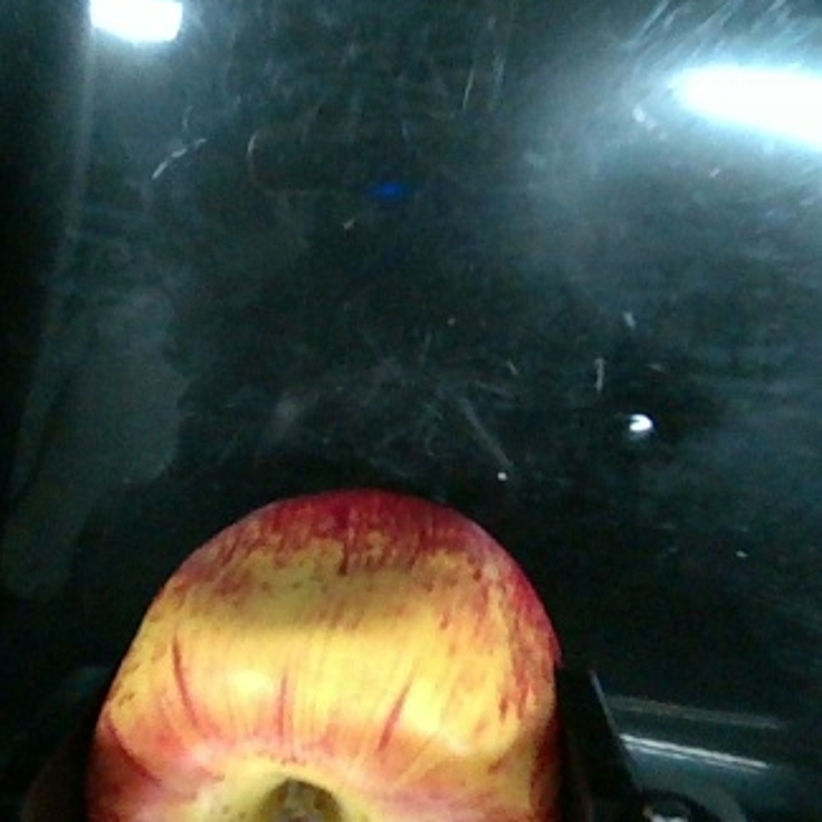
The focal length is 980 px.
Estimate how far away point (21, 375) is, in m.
0.19
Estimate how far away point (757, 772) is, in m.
0.20
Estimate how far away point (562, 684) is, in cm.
15.1
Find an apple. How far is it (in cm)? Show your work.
Position in the image: (325, 770)
Edges: (97, 732), (557, 732)
Size in pixels = 557 - 97 = 460 px
Actual size ≈ 6.1 cm
Distance from the camera = focal length · actual size / size in pixels = 980 · 6.1 / 460 = 13.0 cm
